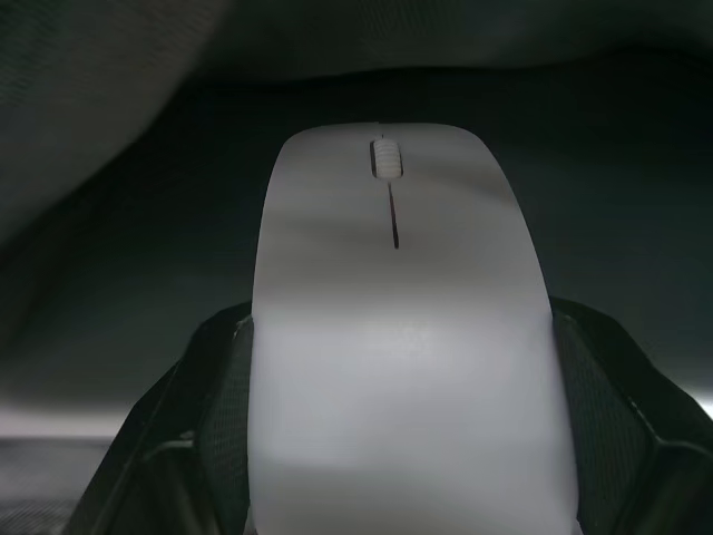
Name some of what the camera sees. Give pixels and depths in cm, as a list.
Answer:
- small white glossy mouse (396, 356): 7.4 cm

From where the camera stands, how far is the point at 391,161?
0.318ft

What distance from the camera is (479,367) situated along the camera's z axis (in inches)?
2.89

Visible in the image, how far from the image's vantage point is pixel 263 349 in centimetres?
7.5

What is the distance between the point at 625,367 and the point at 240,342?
0.061 m

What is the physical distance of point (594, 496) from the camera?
0.066 meters

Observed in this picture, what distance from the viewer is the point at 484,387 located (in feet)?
0.237

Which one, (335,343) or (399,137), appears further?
(399,137)

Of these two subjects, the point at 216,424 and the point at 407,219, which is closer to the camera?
the point at 216,424

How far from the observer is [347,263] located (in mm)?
82

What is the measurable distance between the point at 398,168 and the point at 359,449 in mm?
58

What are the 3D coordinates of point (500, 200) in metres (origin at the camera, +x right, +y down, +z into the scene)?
(0.031, -0.014, 0.094)

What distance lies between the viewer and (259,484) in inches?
2.74

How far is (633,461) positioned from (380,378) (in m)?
0.037

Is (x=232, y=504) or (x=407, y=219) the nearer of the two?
(x=232, y=504)

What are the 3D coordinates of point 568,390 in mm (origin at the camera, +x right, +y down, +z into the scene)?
(36, 21, 74)

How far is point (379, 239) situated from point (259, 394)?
0.036 m

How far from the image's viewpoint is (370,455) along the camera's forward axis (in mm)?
69
